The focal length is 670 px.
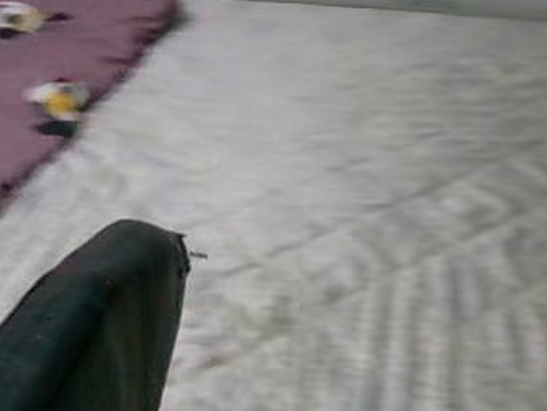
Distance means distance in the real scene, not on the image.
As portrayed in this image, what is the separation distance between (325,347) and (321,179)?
0.27m

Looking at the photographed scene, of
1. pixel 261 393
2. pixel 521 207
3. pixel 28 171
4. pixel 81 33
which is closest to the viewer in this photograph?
pixel 261 393

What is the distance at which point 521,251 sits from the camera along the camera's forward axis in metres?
0.70

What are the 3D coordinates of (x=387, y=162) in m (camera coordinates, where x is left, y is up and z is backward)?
(-0.148, 0.055, -0.851)

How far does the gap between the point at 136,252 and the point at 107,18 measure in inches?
45.62

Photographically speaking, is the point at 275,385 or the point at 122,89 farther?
the point at 122,89

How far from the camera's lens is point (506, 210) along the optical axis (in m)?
0.76

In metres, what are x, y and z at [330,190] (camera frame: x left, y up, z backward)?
(-0.070, 0.018, -0.807)

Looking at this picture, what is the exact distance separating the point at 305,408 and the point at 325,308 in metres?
0.12

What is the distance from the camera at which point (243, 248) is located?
28.78 inches

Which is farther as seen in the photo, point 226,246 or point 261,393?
point 226,246

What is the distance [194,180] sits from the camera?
0.84 m

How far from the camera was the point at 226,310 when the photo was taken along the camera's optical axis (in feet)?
2.16

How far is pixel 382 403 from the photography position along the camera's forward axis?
21.83 inches

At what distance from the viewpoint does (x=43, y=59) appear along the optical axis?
1.06 m

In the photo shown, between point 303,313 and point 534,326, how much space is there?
221 millimetres

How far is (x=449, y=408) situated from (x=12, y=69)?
0.81 metres

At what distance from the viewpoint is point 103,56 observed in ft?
3.55

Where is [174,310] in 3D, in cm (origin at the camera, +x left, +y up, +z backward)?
(1.4, -1.6, -10.2)

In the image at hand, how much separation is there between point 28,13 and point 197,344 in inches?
31.82

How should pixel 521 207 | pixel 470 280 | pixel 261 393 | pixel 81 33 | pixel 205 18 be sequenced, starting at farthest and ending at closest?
pixel 205 18 → pixel 81 33 → pixel 521 207 → pixel 470 280 → pixel 261 393

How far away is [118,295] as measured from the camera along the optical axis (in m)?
0.08
